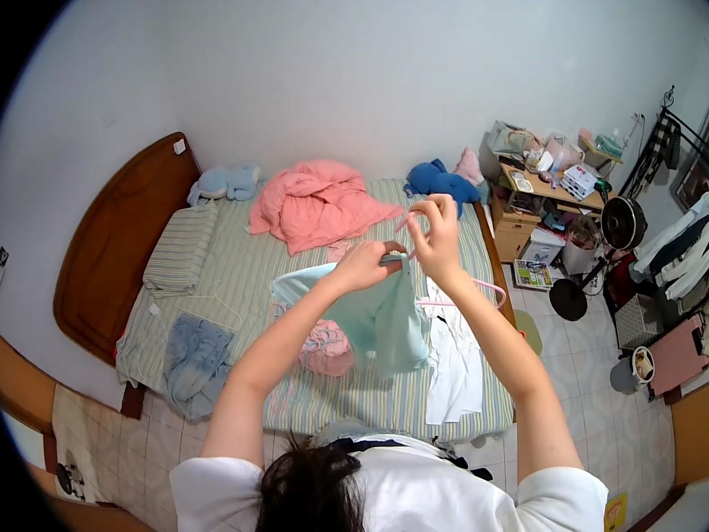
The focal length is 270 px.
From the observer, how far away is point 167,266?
1.424 metres

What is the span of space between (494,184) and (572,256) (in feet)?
2.438

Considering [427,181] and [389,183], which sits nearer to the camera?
[427,181]

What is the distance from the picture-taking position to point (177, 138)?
149.6 centimetres

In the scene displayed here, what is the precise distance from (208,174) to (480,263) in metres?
1.924

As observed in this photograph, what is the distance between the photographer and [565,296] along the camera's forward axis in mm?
1532

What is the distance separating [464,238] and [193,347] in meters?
1.537

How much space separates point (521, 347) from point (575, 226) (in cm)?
185.8

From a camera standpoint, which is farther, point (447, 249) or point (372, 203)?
point (372, 203)

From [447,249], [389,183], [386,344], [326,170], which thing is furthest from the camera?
[389,183]

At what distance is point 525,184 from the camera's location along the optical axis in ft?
3.838

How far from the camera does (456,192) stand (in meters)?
1.530

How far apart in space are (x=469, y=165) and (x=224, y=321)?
169.4 centimetres

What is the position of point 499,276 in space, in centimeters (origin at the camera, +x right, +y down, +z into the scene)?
(72.8, 5.5, 124.1)

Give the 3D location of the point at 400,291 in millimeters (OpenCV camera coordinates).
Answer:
(78, 44, 465)

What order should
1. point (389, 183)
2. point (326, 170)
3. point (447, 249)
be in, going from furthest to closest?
1. point (389, 183)
2. point (326, 170)
3. point (447, 249)

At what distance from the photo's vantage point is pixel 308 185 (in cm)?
145.0

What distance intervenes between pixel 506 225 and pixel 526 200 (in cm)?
22.1

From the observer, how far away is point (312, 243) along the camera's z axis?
142.7 centimetres

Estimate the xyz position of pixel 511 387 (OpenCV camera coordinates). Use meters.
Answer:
(0.210, 0.169, 0.305)

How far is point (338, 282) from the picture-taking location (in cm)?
39.4

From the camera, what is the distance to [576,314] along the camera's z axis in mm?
1482

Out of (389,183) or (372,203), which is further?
(389,183)
